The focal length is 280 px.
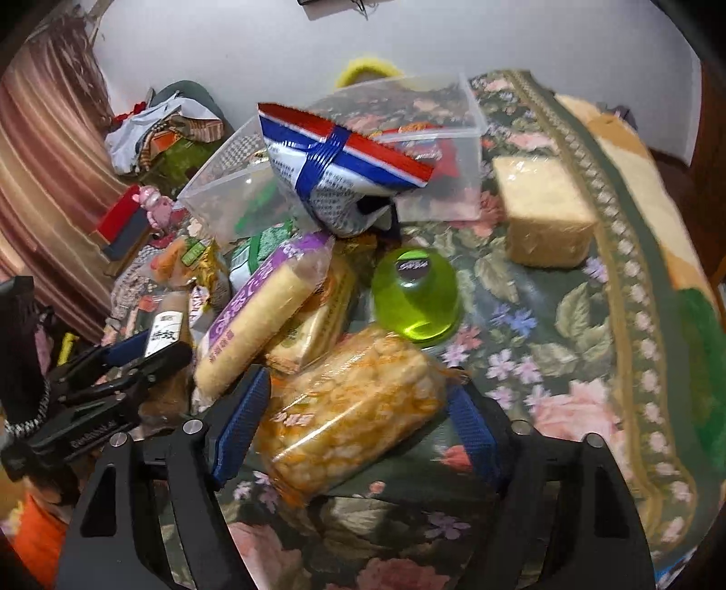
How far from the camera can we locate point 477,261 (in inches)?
6.09

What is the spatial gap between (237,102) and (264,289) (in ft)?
5.607

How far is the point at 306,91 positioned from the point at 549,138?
4.638 ft

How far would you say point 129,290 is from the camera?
64.9cm

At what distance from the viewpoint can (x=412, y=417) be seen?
0.096 m

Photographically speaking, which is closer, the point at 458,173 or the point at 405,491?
the point at 405,491

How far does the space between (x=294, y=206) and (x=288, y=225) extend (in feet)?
0.214

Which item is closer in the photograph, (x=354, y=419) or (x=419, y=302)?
(x=354, y=419)

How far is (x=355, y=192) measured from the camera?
120 mm

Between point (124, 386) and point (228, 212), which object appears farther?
point (228, 212)

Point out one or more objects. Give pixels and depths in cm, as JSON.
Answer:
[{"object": "wrapped pale cake block", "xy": [544, 214], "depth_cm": 11.5}, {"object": "bin", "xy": [434, 109], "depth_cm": 23.5}, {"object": "green jelly cup", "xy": [414, 290], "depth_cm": 12.2}, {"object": "orange-yellow puffed snack pack", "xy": [350, 408], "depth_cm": 9.0}, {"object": "blue-white-red bag", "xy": [344, 168], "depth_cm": 11.6}]

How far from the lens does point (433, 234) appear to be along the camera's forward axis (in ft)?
0.578

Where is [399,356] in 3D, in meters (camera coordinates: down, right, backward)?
(0.020, 0.017, -0.100)

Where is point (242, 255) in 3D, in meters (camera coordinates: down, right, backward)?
(-0.032, -0.079, -0.187)

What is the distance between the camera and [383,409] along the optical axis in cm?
9.1

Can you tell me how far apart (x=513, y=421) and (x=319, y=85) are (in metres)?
1.575

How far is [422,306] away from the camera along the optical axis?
0.126 m

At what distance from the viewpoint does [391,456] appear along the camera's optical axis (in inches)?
4.02
